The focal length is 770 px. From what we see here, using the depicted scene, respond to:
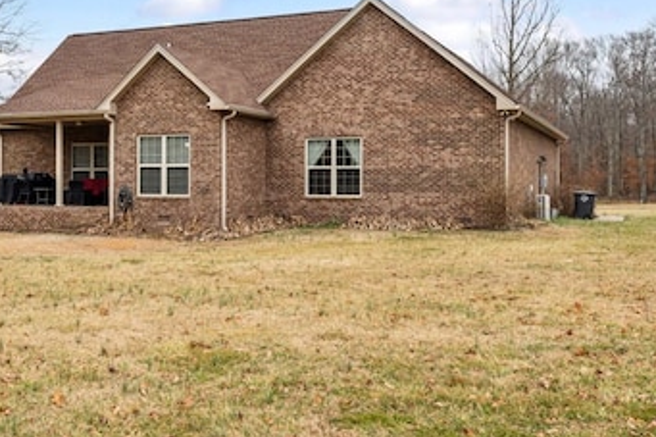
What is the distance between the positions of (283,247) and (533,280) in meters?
6.17

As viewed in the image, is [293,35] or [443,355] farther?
[293,35]

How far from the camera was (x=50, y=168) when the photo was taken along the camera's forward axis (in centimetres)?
2425

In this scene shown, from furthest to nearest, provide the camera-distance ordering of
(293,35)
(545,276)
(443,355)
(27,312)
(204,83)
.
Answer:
(293,35), (204,83), (545,276), (27,312), (443,355)

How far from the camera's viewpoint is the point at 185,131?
64.7 feet

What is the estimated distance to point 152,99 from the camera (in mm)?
19948

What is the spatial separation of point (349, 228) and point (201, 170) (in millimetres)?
4239

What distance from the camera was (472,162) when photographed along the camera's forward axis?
66.9 ft

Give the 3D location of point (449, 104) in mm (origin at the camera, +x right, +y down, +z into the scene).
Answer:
(3082, -2944, 20531)

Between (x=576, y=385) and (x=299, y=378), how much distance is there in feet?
6.74

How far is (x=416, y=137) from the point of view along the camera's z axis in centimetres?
2073

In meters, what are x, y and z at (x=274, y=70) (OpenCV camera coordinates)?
(-1.64, -4.44, 23.03)

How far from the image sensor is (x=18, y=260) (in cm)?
1386

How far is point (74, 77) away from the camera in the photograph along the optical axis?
2416 centimetres

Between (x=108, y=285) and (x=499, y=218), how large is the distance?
1195cm

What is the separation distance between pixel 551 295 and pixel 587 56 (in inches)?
2476

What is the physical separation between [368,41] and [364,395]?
16.5 metres

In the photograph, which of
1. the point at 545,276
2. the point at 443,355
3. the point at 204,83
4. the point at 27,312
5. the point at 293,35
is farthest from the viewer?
the point at 293,35

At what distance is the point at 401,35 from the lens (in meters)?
20.7

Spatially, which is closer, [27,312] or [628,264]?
[27,312]

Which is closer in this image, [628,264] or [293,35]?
[628,264]

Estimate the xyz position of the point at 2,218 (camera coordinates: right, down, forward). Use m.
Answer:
(-9.46, 0.00, 21.47)

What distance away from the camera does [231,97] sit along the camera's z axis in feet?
66.0
